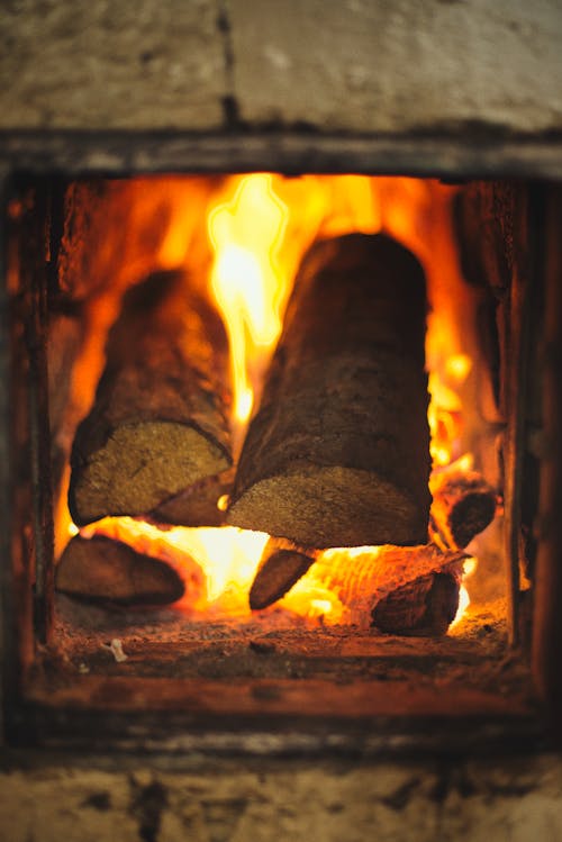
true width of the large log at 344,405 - 4 in
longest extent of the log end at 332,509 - 4 in
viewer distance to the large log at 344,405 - 28 in
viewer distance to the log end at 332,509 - 28 in
